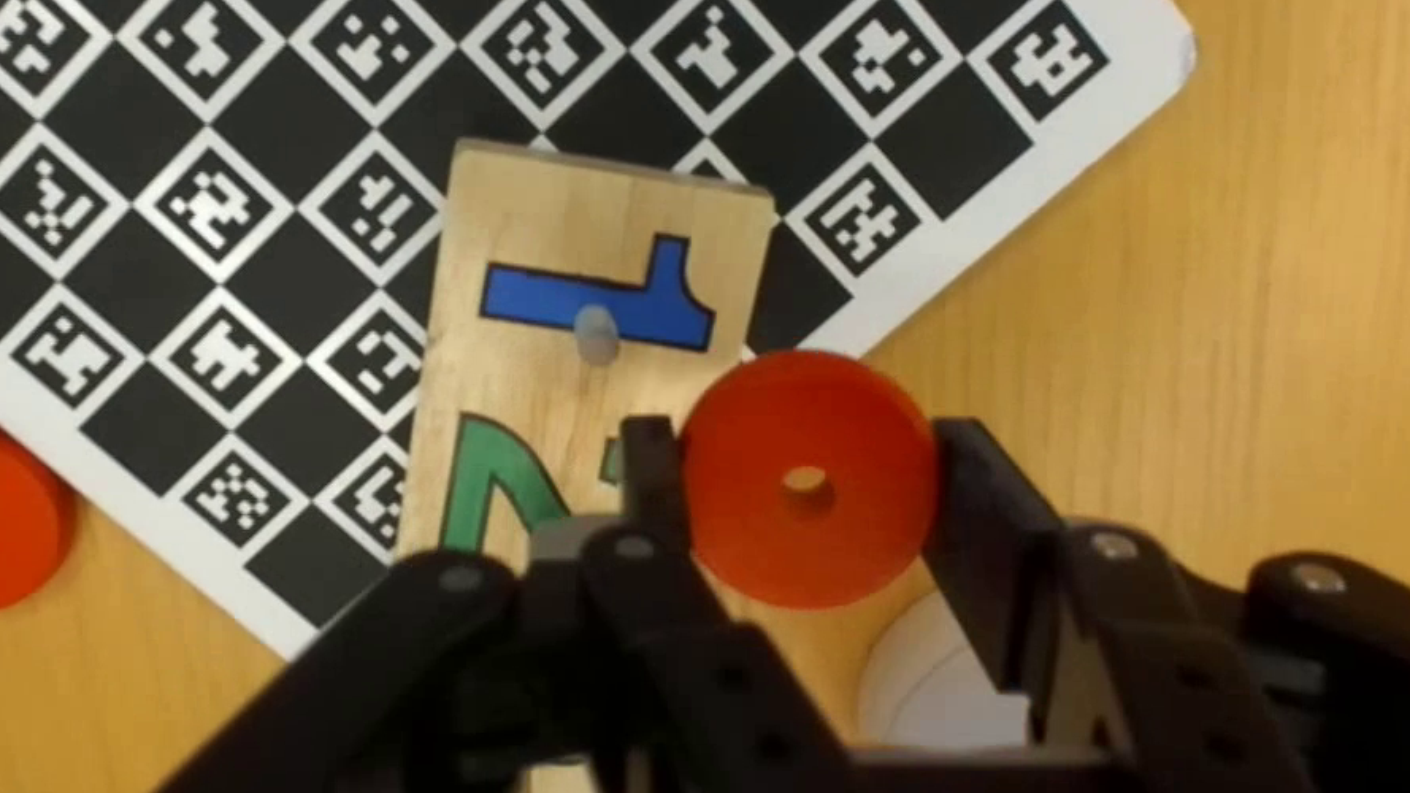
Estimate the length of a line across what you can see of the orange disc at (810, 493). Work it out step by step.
Real size ≈ 3.6 cm
Edge pixels: (810, 352), (810, 608)
Apparent size = 608 - 352 = 256 px
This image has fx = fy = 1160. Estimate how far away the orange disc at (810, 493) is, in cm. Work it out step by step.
Depth = focal length × real size / apparent size = 1160 × 3.6 / 256 = 16.3 cm
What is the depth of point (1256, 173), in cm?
22.3
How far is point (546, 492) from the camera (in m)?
0.20
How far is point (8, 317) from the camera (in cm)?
20.7
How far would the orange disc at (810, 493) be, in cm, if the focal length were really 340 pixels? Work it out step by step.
Depth = focal length × real size / apparent size = 340 × 3.6 / 256 = 4.8 cm
